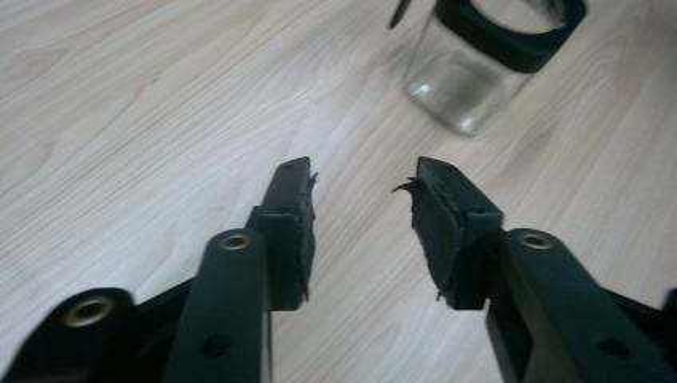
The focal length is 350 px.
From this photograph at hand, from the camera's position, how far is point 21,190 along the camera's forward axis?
199 millimetres

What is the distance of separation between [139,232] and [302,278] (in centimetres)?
15.6

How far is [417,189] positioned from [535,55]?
4.97 inches

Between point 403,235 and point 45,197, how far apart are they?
0.212 meters

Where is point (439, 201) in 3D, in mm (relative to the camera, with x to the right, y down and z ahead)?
(26, 3, 91)

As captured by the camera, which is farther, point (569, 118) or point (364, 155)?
point (569, 118)

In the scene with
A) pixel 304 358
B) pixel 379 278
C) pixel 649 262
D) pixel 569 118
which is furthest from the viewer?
pixel 569 118

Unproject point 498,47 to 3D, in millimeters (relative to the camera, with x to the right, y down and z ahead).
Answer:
(85, -77, 183)

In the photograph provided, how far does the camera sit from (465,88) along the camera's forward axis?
272mm

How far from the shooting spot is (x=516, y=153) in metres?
0.252

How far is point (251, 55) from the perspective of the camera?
0.262 m

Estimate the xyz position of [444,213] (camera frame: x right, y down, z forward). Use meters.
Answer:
(0.027, 0.005, 0.087)

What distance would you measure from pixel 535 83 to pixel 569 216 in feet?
0.384

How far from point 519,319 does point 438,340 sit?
5.30 inches

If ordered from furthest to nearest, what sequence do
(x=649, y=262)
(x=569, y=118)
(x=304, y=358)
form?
(x=569, y=118) > (x=649, y=262) > (x=304, y=358)

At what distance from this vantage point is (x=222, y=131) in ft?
0.758

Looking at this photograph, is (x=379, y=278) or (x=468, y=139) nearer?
(x=379, y=278)

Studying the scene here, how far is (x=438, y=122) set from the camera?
25.4 cm

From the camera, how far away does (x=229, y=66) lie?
0.837 ft

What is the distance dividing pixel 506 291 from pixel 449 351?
5.35 inches

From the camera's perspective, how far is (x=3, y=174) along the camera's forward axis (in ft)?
0.662

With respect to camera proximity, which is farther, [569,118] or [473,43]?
[569,118]

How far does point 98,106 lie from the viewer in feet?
0.749
